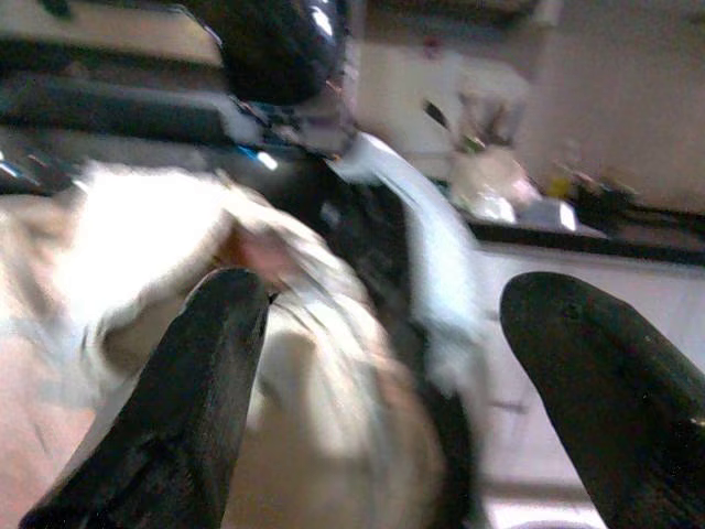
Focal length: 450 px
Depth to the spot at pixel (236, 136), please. 0.47 m.
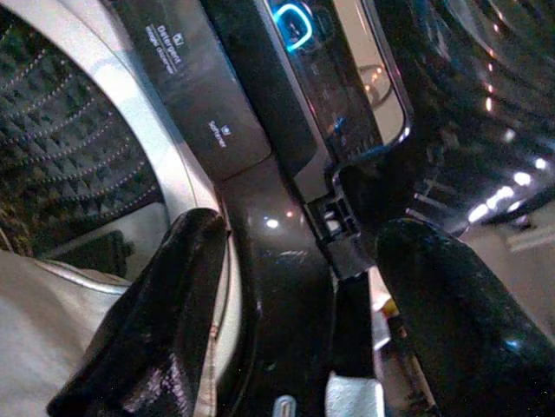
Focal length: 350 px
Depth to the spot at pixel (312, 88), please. 0.26 m.
